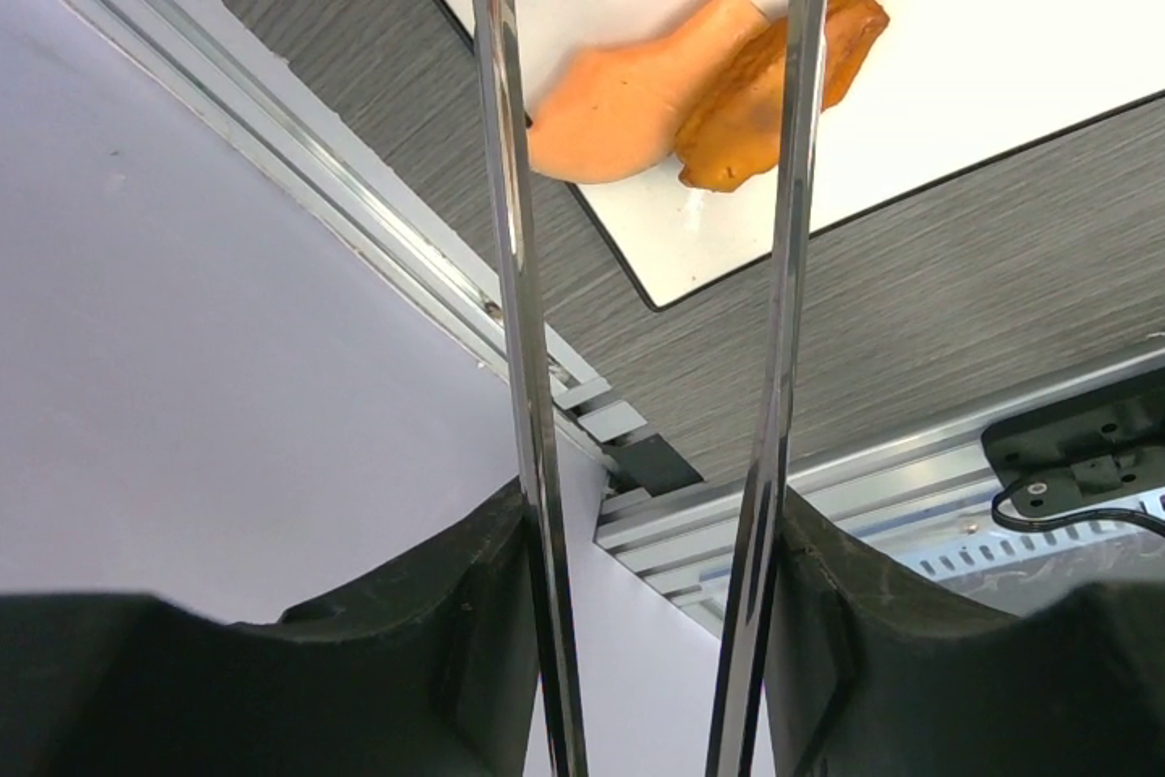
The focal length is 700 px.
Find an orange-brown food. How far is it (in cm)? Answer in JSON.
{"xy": [612, 112], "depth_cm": 19.7}
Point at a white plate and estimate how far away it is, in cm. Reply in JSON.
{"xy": [987, 72], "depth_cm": 19.2}
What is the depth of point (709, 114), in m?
0.19
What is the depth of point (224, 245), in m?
0.28
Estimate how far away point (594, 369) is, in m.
0.31
